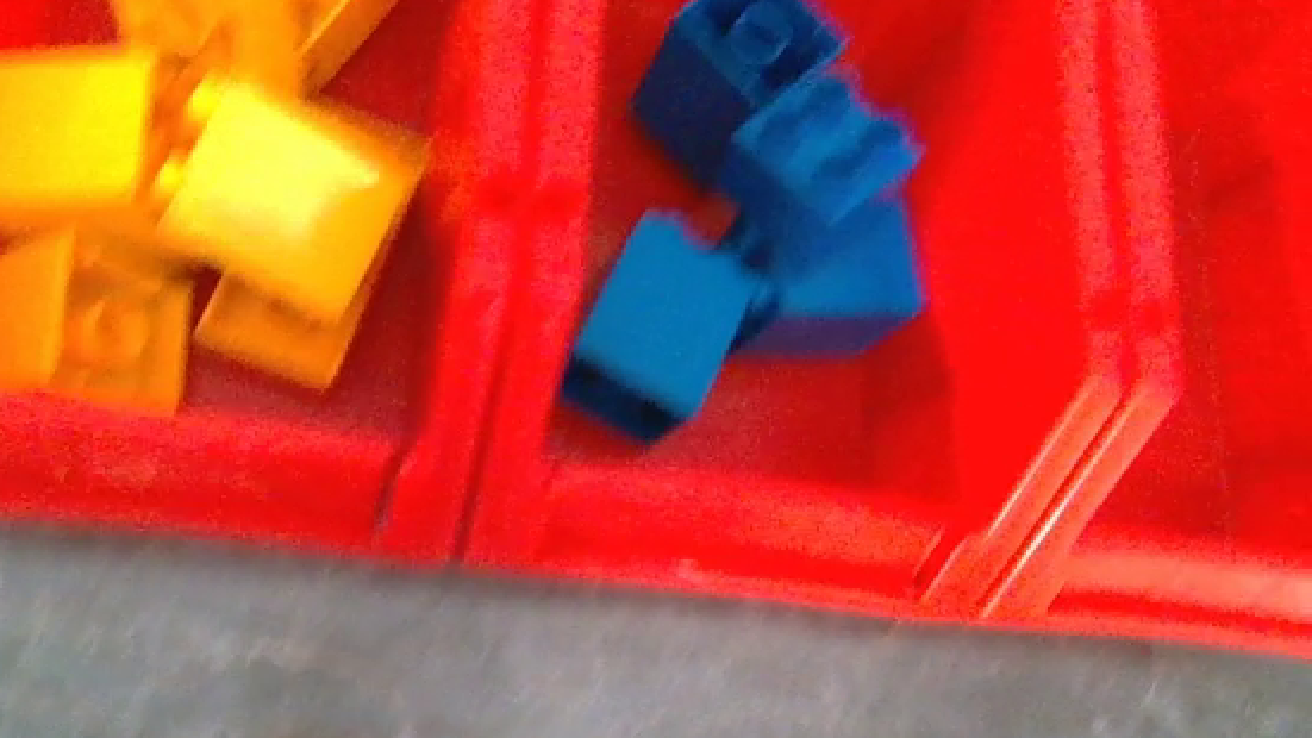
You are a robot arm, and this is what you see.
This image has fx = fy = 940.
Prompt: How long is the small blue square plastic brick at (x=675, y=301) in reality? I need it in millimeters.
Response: The maximum extent of the small blue square plastic brick at (x=675, y=301) is roughly 47 millimeters.

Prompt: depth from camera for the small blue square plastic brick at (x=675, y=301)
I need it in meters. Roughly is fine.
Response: The range from the camera to the small blue square plastic brick at (x=675, y=301) is 0.21 meters.

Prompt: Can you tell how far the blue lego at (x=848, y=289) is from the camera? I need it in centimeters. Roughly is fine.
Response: From the lens, the blue lego at (x=848, y=289) is about 22 centimeters away.

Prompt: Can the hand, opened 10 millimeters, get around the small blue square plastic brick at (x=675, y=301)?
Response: no

